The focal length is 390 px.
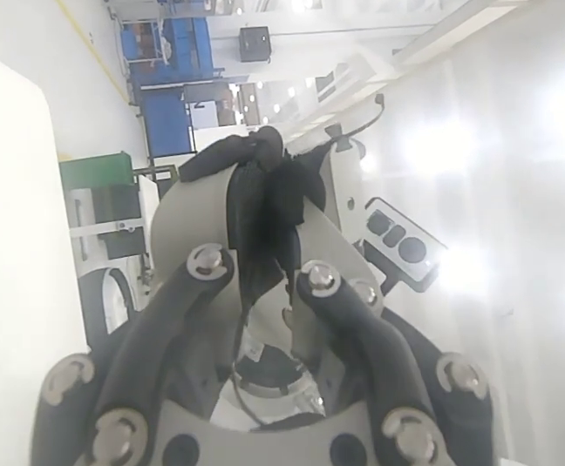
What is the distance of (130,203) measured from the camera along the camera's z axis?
8.625ft

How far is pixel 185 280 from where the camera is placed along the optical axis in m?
0.09

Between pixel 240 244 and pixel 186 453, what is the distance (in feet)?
0.19

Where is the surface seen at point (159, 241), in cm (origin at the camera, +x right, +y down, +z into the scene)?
(-3.8, 0.2, 11.9)

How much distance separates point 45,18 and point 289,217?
3432 mm

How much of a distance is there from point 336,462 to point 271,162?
0.09m

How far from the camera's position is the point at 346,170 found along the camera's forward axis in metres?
0.17

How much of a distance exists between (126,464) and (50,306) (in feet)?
2.22

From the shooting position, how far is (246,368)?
0.805 feet

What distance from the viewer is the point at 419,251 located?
275 mm

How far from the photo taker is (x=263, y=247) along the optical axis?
0.432 feet

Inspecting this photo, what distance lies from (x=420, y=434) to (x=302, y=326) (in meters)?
0.04

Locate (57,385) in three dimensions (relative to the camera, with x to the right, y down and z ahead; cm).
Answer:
(-4.1, 2.7, 7.5)

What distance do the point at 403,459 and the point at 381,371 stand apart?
14 mm

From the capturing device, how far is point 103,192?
8.710ft

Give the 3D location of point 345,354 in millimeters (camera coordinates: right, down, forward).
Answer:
(13, 24, 85)

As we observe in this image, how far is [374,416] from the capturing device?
0.07 meters

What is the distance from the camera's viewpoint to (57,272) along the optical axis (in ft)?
2.23
